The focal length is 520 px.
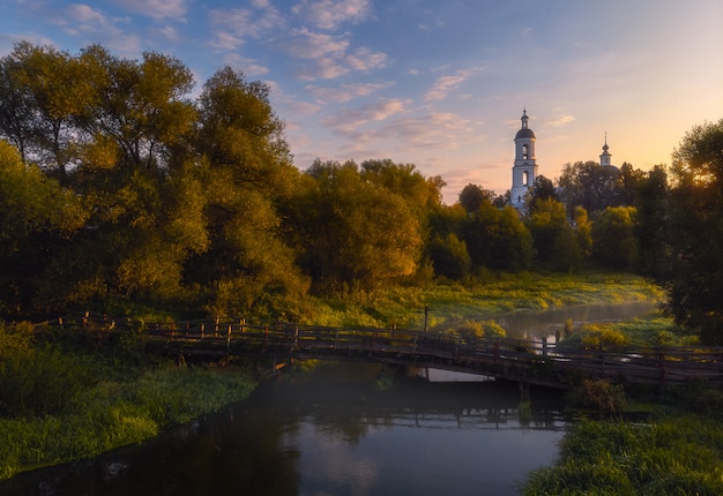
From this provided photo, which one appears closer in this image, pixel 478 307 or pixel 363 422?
pixel 363 422

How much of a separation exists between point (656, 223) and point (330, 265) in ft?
78.1

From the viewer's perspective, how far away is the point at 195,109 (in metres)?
30.5

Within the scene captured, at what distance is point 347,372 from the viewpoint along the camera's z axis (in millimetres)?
27406

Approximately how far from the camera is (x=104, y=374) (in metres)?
21.8

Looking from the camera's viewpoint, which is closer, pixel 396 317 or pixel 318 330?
pixel 318 330

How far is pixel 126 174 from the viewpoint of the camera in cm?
2723

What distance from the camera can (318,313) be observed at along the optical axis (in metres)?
34.8

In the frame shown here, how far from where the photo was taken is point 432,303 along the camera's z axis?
50.0 m

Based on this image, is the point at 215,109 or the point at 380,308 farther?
the point at 380,308

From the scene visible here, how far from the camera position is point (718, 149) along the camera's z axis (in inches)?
974

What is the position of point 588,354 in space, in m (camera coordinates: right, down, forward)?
(9.23, 4.34, 21.17)

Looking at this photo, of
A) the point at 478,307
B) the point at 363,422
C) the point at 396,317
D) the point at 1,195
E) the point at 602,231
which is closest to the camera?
the point at 363,422

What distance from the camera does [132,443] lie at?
56.9 feet

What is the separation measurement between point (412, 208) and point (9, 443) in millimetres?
44413

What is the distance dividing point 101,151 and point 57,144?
4084 mm

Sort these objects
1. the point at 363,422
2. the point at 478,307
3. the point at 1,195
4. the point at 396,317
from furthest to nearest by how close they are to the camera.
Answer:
the point at 478,307 > the point at 396,317 > the point at 1,195 > the point at 363,422

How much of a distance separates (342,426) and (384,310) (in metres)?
23.5

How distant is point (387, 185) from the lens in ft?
199

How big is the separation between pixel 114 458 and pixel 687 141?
93.6ft

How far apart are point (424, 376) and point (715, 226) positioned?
15.3 meters

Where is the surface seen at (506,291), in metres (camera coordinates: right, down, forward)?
(16.75, 5.00, 60.16)

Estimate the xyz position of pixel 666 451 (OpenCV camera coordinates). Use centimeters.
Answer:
(845, 564, 1440)
